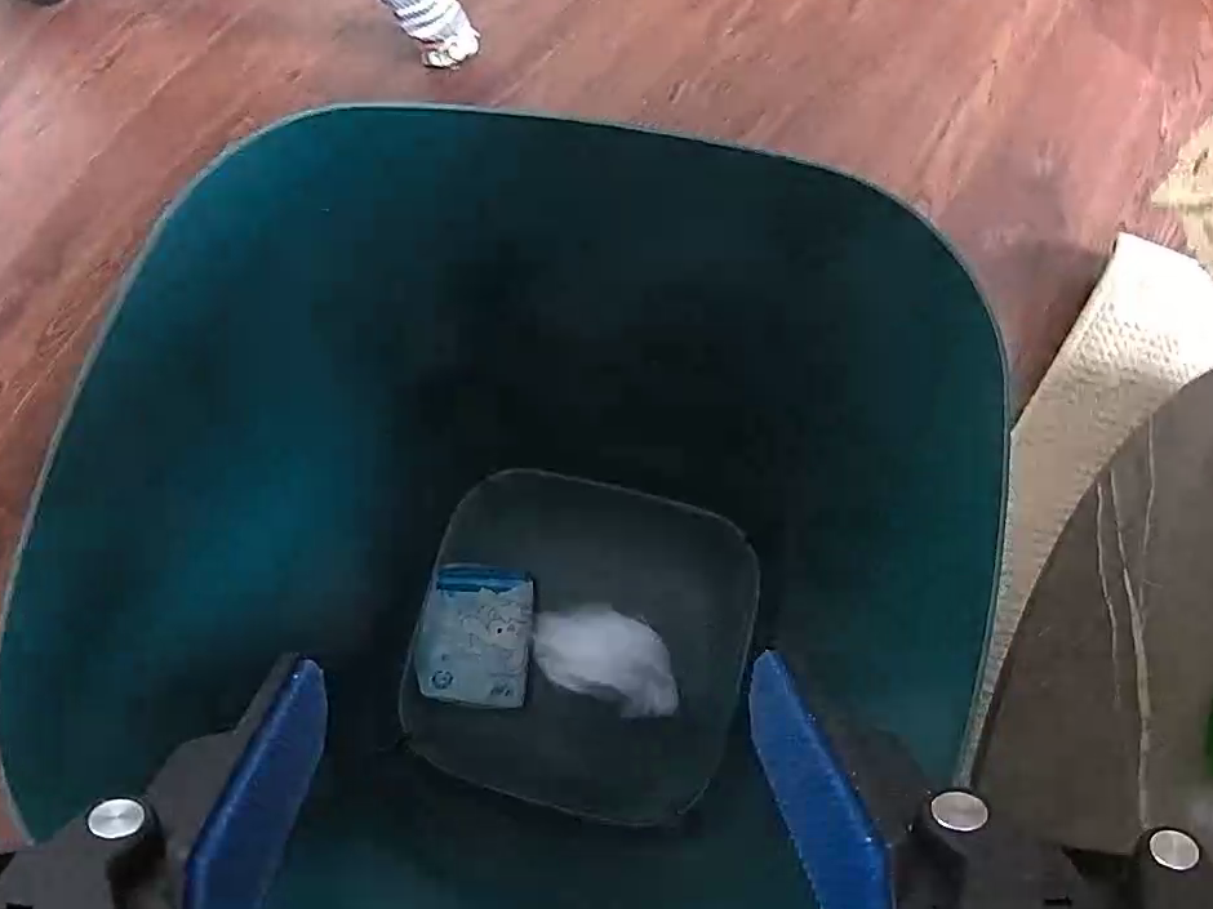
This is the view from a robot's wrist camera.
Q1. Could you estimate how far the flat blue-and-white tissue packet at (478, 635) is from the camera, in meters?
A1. Roughly 0.411 meters.

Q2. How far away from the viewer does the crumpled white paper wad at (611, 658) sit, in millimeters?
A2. Roughly 399 millimeters.

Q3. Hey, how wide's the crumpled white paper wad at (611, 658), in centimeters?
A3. Roughly 4.6 centimeters.

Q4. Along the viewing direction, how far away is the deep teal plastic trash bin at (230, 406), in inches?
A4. Roughly 9.9 inches.

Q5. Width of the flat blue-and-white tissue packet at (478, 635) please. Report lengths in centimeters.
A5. Roughly 6.4 centimeters.

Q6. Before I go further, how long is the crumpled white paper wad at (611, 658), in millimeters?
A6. Roughly 82 millimeters.

